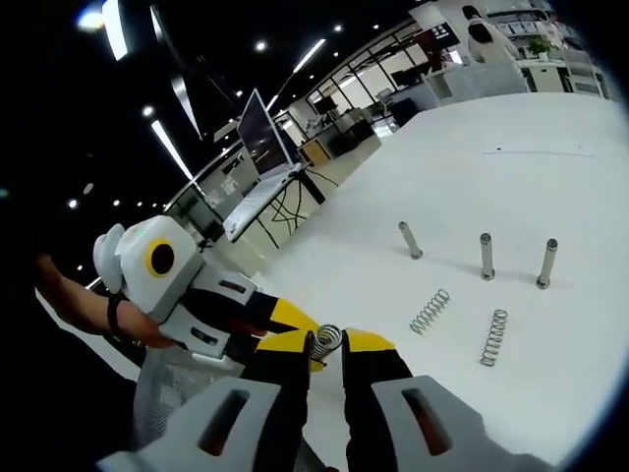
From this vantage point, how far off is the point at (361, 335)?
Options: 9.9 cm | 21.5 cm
9.9 cm
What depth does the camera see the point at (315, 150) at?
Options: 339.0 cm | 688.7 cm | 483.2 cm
483.2 cm
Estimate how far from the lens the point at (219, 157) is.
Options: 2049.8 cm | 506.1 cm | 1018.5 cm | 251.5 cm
506.1 cm
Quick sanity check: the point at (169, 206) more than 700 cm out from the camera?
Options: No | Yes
No
